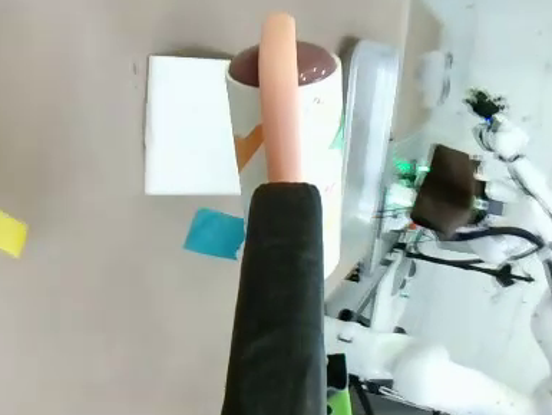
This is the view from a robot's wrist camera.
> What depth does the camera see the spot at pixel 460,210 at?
86.5 centimetres
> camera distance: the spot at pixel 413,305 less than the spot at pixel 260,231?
no
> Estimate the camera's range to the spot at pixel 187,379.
51.4 centimetres
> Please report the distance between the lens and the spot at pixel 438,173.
88.7 centimetres
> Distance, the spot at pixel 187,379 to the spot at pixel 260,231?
43.0 centimetres
